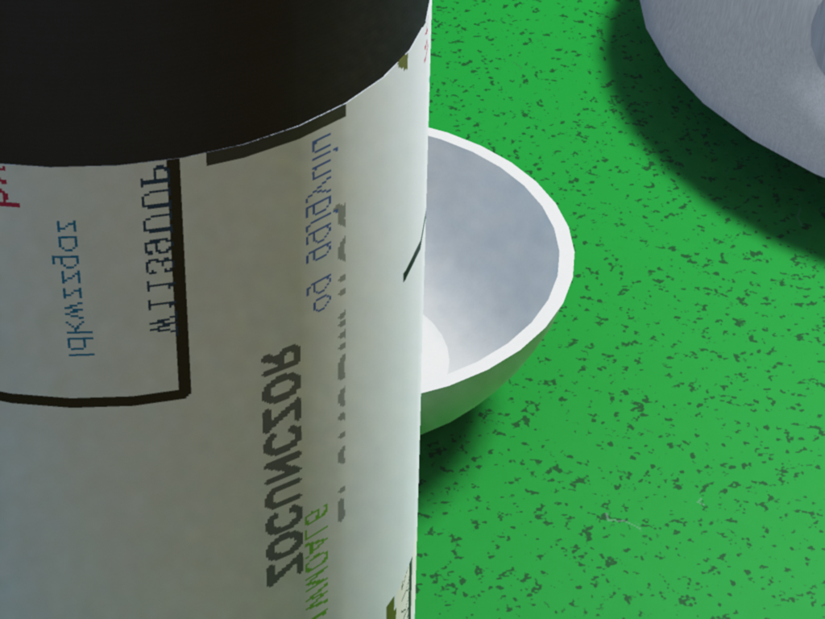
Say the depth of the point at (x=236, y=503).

29.8 centimetres

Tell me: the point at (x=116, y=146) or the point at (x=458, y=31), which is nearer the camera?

The point at (x=116, y=146)

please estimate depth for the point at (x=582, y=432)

46.7 centimetres

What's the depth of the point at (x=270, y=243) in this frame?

27.7 centimetres

